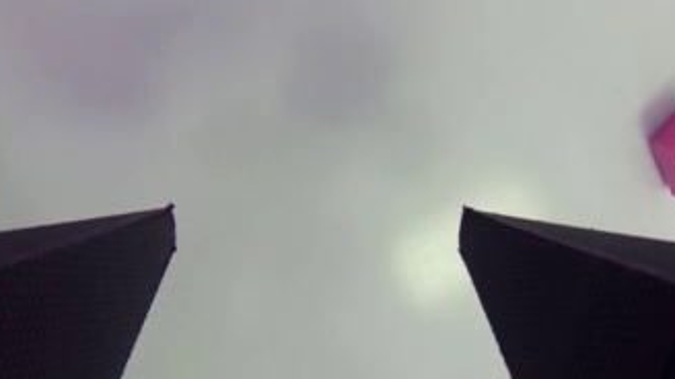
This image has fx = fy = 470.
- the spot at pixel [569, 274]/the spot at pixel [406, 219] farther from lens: the spot at pixel [406, 219]
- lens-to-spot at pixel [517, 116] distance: 16.6 centimetres
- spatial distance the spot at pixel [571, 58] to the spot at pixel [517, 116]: 3.2 centimetres
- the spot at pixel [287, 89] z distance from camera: 16.0 centimetres
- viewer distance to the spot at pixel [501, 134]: 16.8 centimetres
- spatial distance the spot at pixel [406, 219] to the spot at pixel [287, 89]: 6.5 centimetres
